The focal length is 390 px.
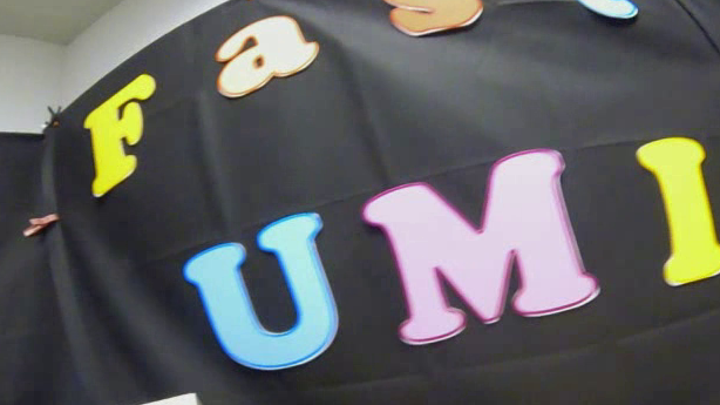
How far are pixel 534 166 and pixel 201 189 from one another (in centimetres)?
63.5

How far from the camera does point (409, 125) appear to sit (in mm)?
666

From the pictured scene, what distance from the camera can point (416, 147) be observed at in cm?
65.7

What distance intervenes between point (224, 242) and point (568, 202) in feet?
2.11

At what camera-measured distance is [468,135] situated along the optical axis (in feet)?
2.10

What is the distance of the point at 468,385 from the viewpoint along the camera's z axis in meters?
0.56

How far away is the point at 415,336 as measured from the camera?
602mm

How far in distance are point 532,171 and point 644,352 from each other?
0.42 m

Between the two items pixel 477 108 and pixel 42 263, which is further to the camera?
pixel 42 263

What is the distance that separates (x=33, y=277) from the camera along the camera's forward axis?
72.6 centimetres

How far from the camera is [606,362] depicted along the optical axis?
0.50 metres

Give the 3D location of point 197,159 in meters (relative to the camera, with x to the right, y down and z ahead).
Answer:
(-0.337, -0.120, 0.744)

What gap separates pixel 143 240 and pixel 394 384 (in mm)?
639

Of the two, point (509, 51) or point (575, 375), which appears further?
point (509, 51)

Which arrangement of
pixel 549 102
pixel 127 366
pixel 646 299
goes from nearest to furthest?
pixel 646 299
pixel 549 102
pixel 127 366

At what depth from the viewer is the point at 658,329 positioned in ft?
1.58

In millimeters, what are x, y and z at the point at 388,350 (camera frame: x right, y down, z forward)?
(52, 291, 611)

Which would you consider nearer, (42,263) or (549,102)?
(549,102)

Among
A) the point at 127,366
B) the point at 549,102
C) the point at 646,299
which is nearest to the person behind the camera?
the point at 646,299

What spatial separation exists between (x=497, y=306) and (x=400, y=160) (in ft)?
1.08

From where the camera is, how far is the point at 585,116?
0.59 meters

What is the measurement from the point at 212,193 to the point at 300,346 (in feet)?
1.28

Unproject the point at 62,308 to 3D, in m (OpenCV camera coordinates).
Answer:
(-0.803, 0.254, 0.740)
